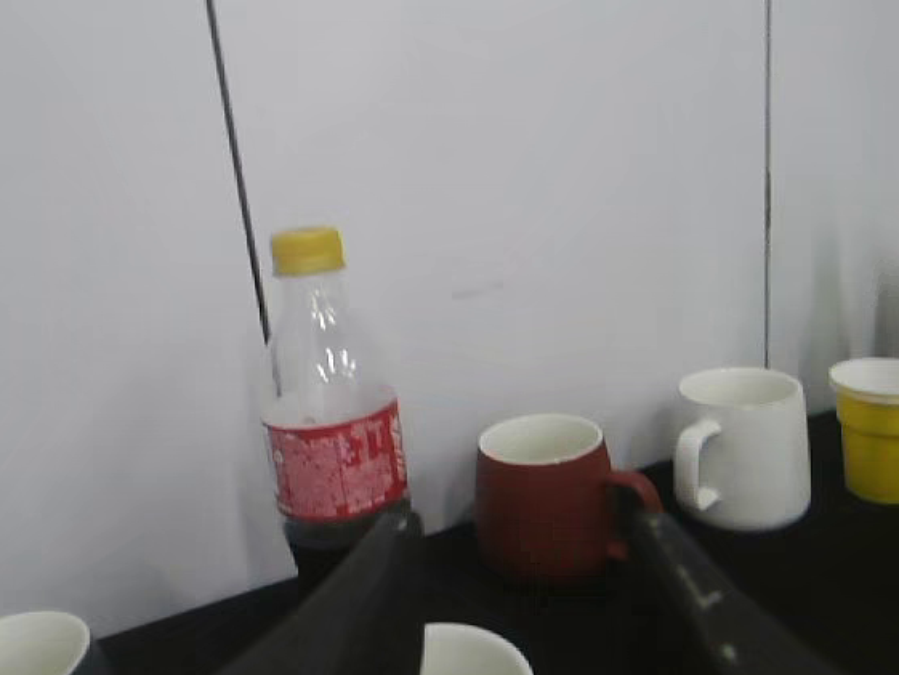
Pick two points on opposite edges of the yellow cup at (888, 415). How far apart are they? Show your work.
Real size ~ 10.5 cm
Edges: (888, 358), (888, 504)
Size in pixels = 504 - 358 = 146 px
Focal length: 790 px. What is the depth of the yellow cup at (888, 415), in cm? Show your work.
Distance from the camera = focal length * real size / size in pixels = 790 * 10.5 / 146 = 56.8 cm
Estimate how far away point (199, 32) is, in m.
0.420
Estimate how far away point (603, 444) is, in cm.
48.3
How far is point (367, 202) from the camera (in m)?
0.483
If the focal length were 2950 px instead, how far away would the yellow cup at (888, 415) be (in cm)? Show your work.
Distance from the camera = focal length * real size / size in pixels = 2950 * 10.5 / 146 = 212.2 cm
